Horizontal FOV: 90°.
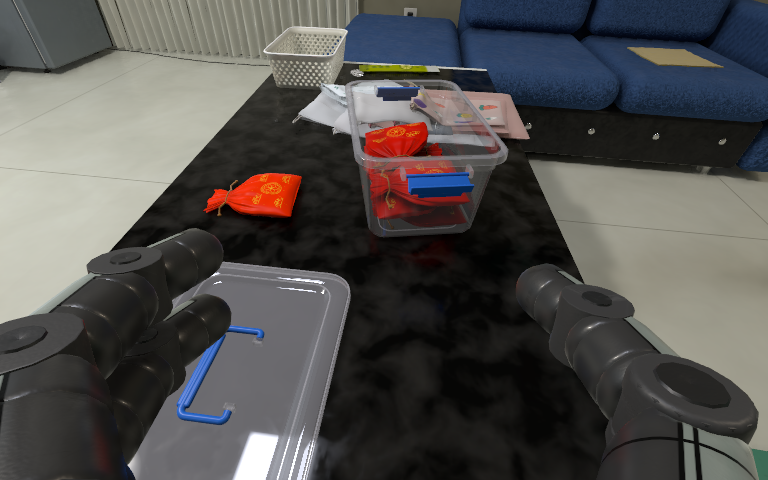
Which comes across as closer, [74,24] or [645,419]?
[645,419]

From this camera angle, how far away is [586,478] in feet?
1.203

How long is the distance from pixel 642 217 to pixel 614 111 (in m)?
0.456

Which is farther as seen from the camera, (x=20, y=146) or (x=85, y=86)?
(x=85, y=86)

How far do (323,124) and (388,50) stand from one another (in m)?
0.810

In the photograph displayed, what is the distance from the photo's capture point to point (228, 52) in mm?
2719

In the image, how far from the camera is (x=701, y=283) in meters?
1.168

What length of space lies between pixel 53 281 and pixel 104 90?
1.616m

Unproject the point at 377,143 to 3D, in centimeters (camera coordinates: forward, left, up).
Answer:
(73.2, 1.2, 18.4)

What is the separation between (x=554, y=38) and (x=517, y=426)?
1.954 m

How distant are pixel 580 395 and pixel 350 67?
1.214 metres

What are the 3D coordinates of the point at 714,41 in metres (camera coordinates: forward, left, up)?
(1.829, -1.577, 0.947)

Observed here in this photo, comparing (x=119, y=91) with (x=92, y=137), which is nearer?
(x=92, y=137)

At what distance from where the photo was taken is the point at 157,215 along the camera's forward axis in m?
0.653

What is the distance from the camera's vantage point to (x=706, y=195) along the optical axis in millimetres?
1554

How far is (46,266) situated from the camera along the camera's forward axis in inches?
44.42

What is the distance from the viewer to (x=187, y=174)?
2.478 feet

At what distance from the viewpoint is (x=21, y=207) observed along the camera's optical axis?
1.339 metres

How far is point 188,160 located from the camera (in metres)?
1.625

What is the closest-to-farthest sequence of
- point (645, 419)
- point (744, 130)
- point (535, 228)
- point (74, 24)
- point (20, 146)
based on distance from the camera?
point (645, 419) < point (535, 228) < point (744, 130) < point (20, 146) < point (74, 24)

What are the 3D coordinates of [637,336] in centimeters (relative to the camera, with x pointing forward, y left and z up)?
(8.9, -5.9, -2.2)

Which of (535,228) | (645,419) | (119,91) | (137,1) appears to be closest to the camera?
(645,419)

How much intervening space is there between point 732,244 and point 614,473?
1712 millimetres
